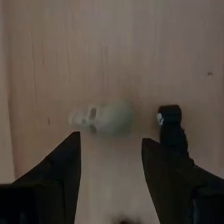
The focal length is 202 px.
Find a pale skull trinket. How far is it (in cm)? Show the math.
Location: (101, 118)
Edges: (69, 122), (132, 117)
Size in the image = √((132 − 69)² + (122 − 117)²) = 63 px
True size ≈ 3.8 cm
Distance = focal length × true size ÷ size in the image = 202 × 3.8 ÷ 63 = 12.2 cm
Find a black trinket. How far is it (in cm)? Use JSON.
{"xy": [172, 127], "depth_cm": 11.4}
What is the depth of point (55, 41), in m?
0.115
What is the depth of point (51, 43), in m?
0.115
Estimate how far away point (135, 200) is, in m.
0.127
